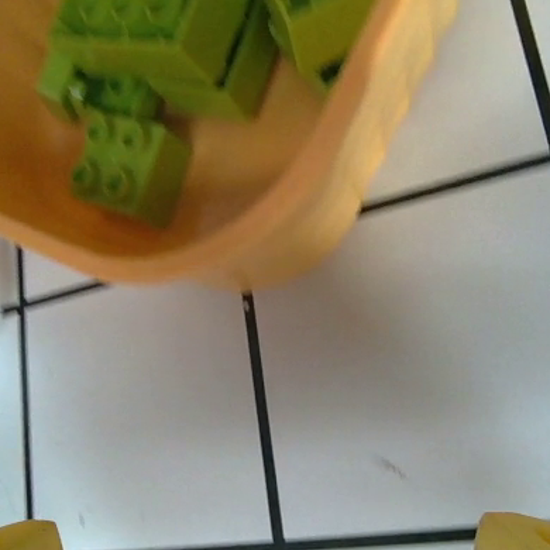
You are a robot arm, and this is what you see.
To push the green lego at (130, 172) aside, should the gripper travel along the left or right part of the frame?
Answer: left
Which half of the picture would contain the green lego at (130, 172), right or left, after a flip that keeps the left and right edges where they are?
Answer: left
